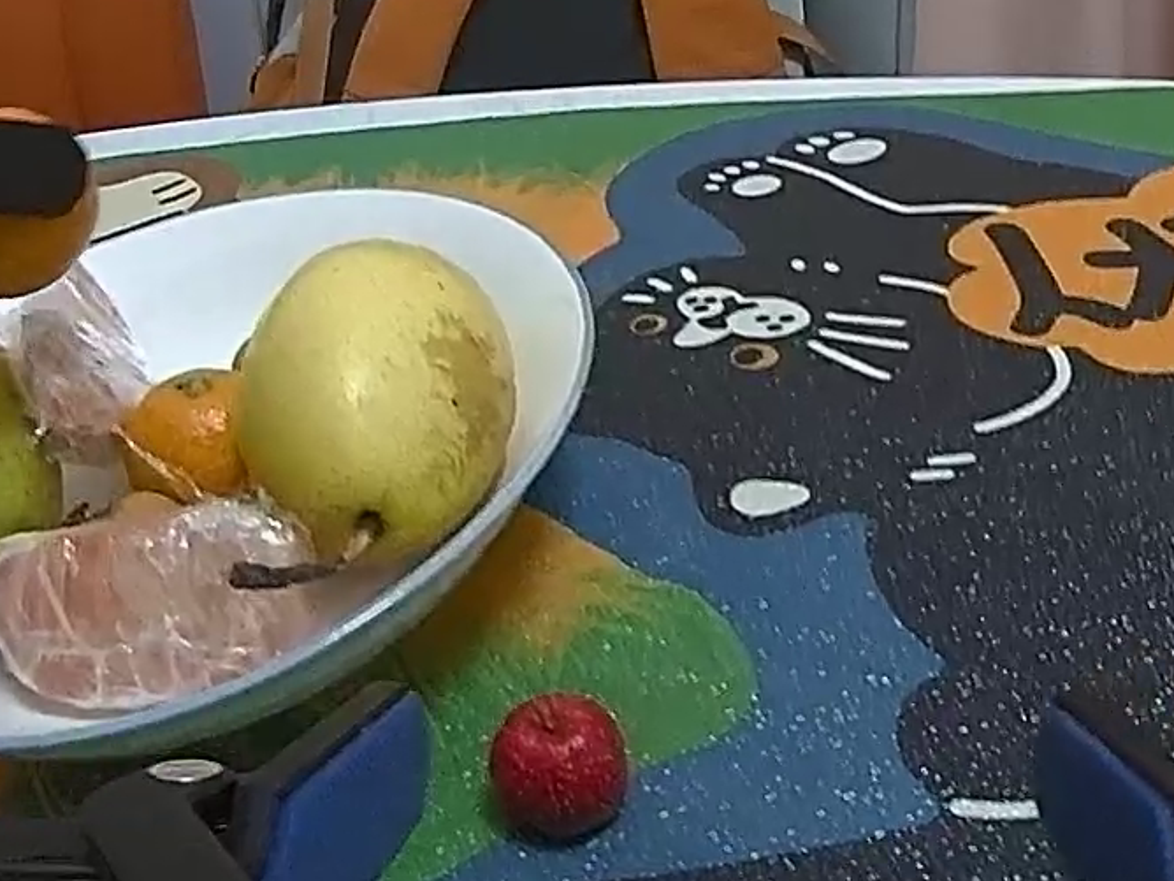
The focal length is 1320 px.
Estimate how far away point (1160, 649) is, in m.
0.24
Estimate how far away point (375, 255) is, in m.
0.27
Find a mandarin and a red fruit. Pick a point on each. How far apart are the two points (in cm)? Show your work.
Mandarin: at (2, 250), depth: about 23.2 cm
Red fruit: at (556, 764), depth: about 21.6 cm
Difference across the image: about 14.7 cm
Depth difference = 23.2 - 21.6 = 1.6 cm
Distance = sqrt(difference across the image^2 + depth difference^2) = sqrt(14.7^2 + 1.6^2) = 14.8 cm
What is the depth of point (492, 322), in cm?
26.8
